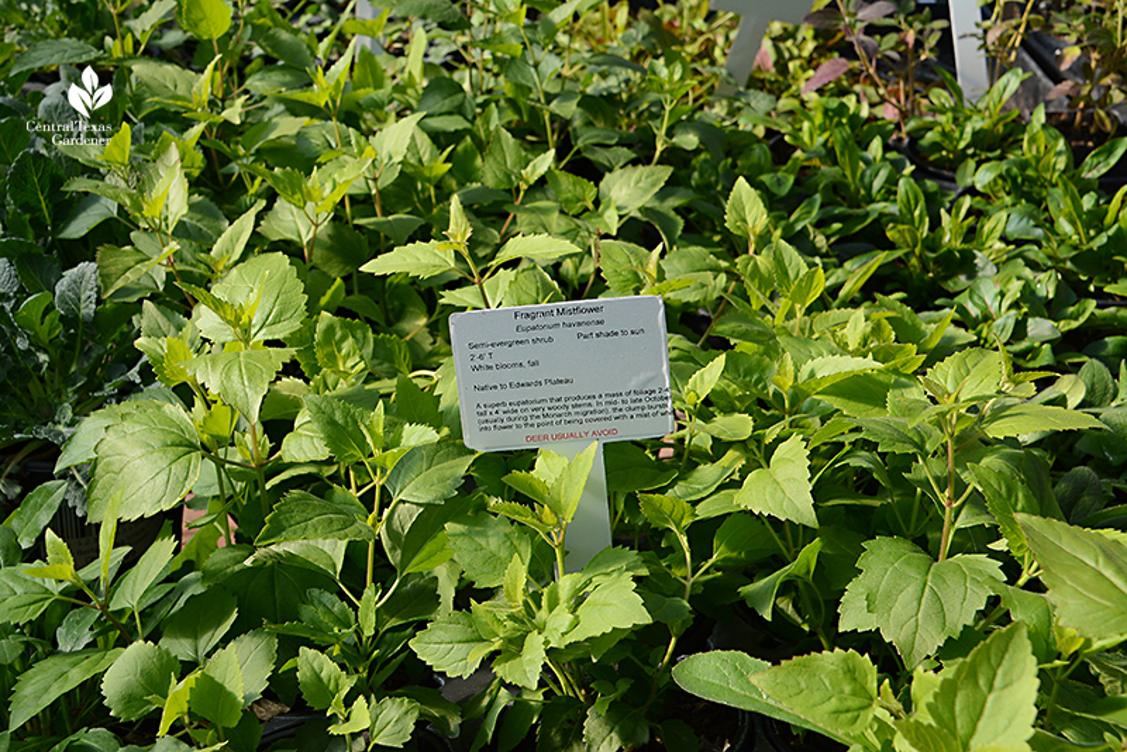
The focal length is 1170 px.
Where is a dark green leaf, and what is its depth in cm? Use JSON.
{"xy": [316, 518], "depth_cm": 63.8}
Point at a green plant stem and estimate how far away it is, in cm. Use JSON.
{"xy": [948, 497], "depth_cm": 62.0}
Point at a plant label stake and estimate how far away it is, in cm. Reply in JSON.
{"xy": [565, 389], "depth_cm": 64.8}
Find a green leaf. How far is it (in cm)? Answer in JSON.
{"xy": [916, 594], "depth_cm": 58.9}
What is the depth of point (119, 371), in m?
0.901
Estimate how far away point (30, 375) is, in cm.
91.3
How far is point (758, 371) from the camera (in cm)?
70.2
